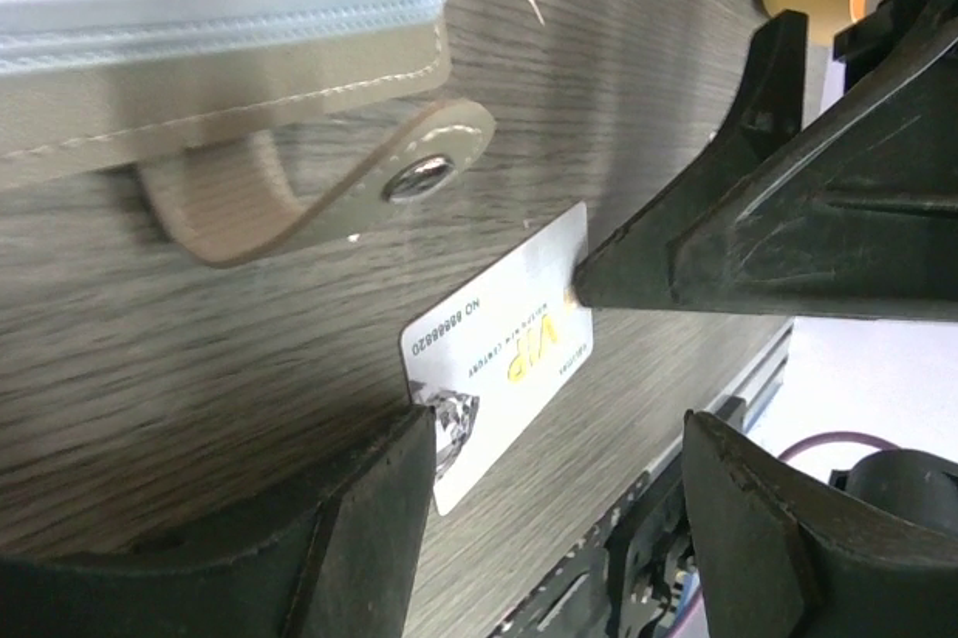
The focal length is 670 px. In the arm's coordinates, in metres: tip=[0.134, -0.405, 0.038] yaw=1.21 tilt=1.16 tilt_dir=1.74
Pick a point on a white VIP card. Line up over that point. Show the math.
White VIP card: at (497, 347)
Spot straight below the gripper: (451, 399)
Gap right in the picture ≈ 0.020 m
Gap up in the picture ≈ 0.006 m
Picture right, in the arm's axes = (cos(yaw), sin(yaw)) = (cos(1.21), sin(1.21)) = (0.353, 0.936)
Picture up, in the arm's axes = (-sin(yaw), cos(yaw)) = (-0.936, 0.353)
Move = gap right * picture right + gap up * picture up = 0.020 * (0.353, 0.936) + 0.006 * (-0.936, 0.353) = (0.001, 0.021) m
Goal = tip + move = (0.134, -0.405) + (0.001, 0.021) = (0.135, -0.384) m
Length of the move = sqrt(0.001^2 + 0.021^2) = 0.021 m
Lined up already (within 0.02 m)? 0.021 >= 0.02, so no
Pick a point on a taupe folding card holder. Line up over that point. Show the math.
Taupe folding card holder: at (82, 73)
Spot straight below the gripper: (451, 399)
Gap right in the picture ≈ -0.071 m
Gap up in the picture ≈ 0.074 m
Picture right, in the arm's axes = (cos(yaw), sin(yaw)) = (cos(1.21), sin(1.21)) = (0.353, 0.936)
Picture up, in the arm's axes = (-sin(yaw), cos(yaw)) = (-0.936, 0.353)
Move = gap right * picture right + gap up * picture up = -0.071 * (0.353, 0.936) + 0.074 * (-0.936, 0.353) = (-0.094, -0.040) m
Goal = tip + move = (0.134, -0.405) + (-0.094, -0.040) = (0.040, -0.445) m
Length of the move = sqrt((-0.094)^2 + (-0.040)^2) = 0.102 m
Lined up already (within 0.02 m)? 0.102 >= 0.02, so no
